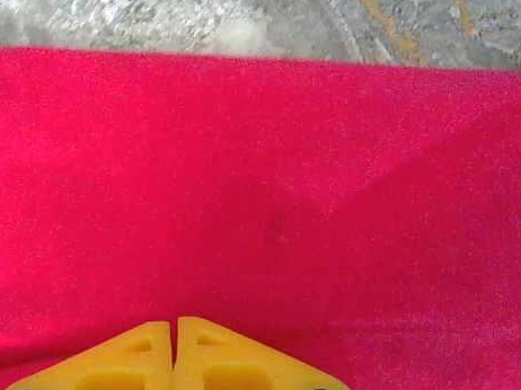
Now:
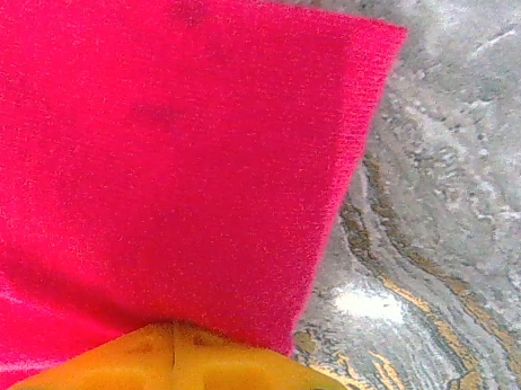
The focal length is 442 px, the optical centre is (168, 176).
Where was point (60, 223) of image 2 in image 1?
out of view
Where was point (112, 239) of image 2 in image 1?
out of view
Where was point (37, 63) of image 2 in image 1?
out of view
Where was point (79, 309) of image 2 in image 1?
out of view
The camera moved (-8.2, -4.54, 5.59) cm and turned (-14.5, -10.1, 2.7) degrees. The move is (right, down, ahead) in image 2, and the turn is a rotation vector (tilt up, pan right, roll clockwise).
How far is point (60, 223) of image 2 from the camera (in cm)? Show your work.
Same point in image 1: out of view, so can't triangulate
Depth ~ 8.4 cm
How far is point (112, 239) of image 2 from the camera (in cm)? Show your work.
Same point in image 1: out of view, so can't triangulate
Depth ~ 8.3 cm
